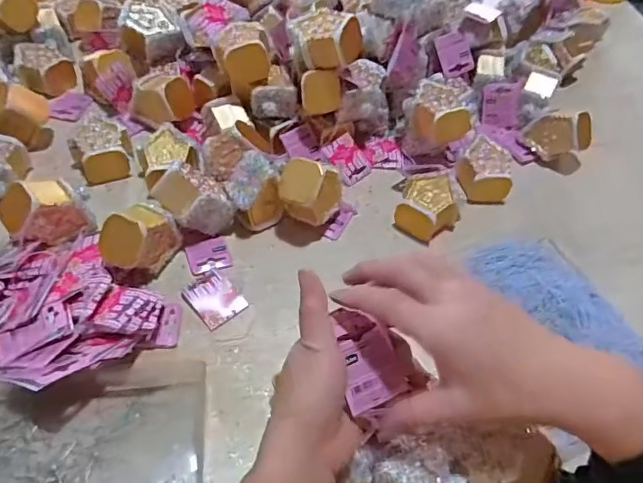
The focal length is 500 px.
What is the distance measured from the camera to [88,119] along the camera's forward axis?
0.607m

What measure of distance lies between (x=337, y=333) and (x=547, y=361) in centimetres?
12.9

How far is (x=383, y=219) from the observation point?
0.603 m

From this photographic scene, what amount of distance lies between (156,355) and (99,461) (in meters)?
0.099

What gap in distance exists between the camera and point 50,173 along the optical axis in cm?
61.7

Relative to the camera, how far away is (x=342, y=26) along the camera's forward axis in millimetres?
550

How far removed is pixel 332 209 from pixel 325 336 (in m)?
0.270

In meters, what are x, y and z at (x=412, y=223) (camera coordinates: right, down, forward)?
(0.107, -0.022, 0.583)

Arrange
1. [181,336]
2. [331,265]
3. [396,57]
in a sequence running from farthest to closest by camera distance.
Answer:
[396,57]
[331,265]
[181,336]

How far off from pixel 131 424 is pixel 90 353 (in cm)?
7.3

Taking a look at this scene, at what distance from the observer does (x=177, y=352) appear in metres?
0.485

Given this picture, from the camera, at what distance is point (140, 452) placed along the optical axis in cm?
42.9

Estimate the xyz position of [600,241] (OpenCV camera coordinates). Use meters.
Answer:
(0.344, 0.000, 0.611)

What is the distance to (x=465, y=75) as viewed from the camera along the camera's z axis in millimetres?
738

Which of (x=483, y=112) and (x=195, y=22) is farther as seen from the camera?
(x=483, y=112)

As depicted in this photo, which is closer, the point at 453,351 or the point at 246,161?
the point at 453,351

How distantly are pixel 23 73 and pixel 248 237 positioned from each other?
40.8 centimetres

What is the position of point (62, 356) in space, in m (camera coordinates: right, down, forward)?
(-0.220, 0.097, 0.428)

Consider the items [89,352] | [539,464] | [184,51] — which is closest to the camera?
[539,464]

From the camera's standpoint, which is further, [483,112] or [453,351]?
[483,112]

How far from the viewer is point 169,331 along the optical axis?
49.5 cm

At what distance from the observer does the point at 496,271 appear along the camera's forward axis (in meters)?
0.537

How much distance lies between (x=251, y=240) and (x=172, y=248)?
87mm
